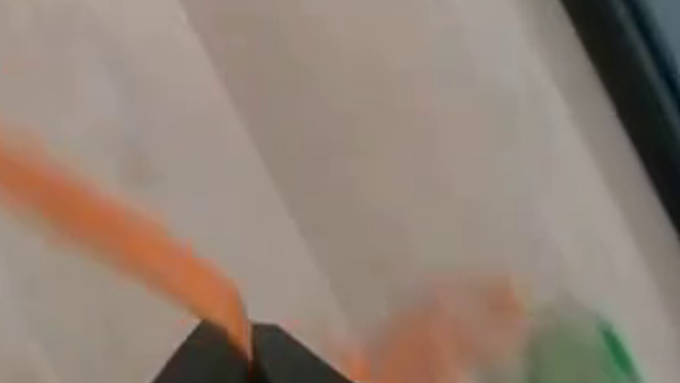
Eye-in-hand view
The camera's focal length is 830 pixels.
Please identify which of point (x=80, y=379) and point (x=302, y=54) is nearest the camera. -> Point (x=80, y=379)
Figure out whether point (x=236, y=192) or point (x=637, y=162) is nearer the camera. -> Point (x=236, y=192)
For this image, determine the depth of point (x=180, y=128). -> 26.1 centimeters
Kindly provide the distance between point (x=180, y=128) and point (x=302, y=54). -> 5.5 centimeters
